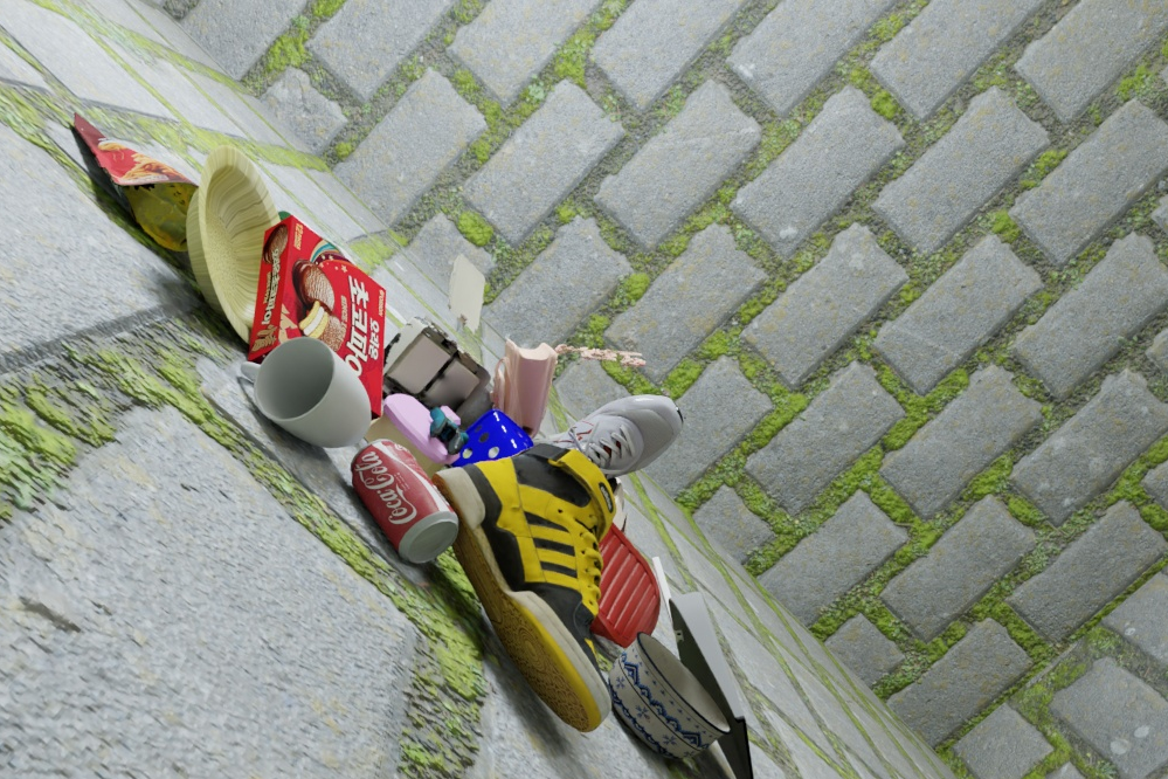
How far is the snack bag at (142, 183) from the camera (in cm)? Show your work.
Opposite edges: (75, 114), (184, 251)
Physical span ≈ 17.3 cm
Span in the image = √((184 − 75)² + (251 − 114)²) = 175 px
Focal length ≈ 1070 px
Depth = focal length × physical span ÷ span in the image = 1070 × 17.3 ÷ 175 = 105.8 cm
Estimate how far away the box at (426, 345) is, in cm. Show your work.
Opposite edges: (457, 257), (471, 422)
Physical span ≈ 19.4 cm
Span in the image = √((471 − 457)² + (422 − 257)²) = 166 px
Depth = focal length × physical span ÷ span in the image = 1070 × 19.4 ÷ 166 = 125.0 cm
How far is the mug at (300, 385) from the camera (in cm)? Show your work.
Opposite edges: (251, 398), (369, 398)
Physical span ≈ 9.5 cm
Span in the image = 369 − 251 = 118 px
Depth = focal length × physical span ÷ span in the image = 1070 × 9.5 ÷ 118 = 86.1 cm
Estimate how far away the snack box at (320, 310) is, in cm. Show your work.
Opposite edges: (284, 216), (376, 416)
Physical span ≈ 20.3 cm
Span in the image = √((376 − 284)² + (416 − 216)²) = 220 px
Depth = focal length × physical span ÷ span in the image = 1070 × 20.3 ÷ 220 = 98.7 cm
